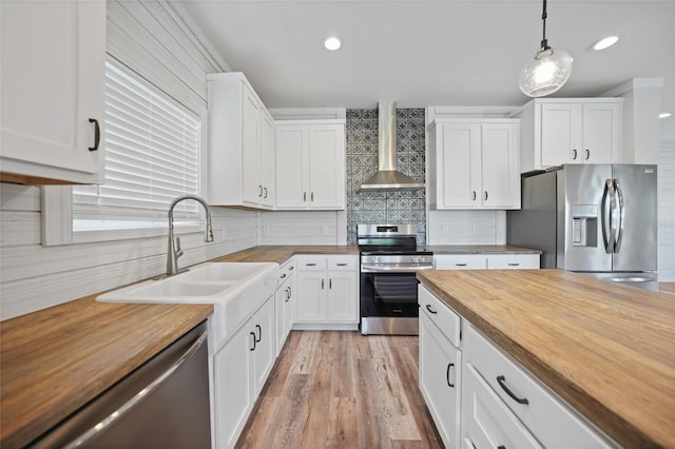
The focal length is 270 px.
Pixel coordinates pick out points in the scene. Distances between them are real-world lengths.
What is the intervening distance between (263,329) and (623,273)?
129 inches

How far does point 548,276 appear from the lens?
5.05 feet

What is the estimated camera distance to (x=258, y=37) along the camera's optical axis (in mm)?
2186

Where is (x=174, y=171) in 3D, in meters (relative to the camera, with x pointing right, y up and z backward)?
(-1.08, 0.35, -1.81)

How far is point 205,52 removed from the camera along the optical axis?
2.18 meters

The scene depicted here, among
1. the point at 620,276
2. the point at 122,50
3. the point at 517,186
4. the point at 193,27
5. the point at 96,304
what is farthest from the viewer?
the point at 517,186

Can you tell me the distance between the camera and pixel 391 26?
2.06 meters

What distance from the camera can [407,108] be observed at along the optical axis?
11.6 feet

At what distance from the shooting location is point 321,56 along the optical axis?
7.95 feet

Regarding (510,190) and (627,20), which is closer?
(627,20)

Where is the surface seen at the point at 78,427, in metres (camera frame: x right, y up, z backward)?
(-0.51, -0.40, -0.54)

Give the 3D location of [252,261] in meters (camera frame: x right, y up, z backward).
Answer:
(-0.66, -0.29, -2.11)

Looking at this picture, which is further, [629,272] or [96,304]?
[629,272]

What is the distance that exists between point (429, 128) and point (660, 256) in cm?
582

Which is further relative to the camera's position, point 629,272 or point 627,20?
point 629,272

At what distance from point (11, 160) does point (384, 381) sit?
2.25 metres

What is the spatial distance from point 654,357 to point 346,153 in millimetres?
3251

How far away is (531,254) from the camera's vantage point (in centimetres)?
283

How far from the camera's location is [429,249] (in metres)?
3.05

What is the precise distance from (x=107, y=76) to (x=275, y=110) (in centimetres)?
247

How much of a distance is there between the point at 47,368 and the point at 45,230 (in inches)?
25.8

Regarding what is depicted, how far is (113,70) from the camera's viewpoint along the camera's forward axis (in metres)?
1.30

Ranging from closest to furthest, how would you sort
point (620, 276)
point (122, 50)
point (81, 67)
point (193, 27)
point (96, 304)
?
point (81, 67) → point (96, 304) → point (122, 50) → point (193, 27) → point (620, 276)
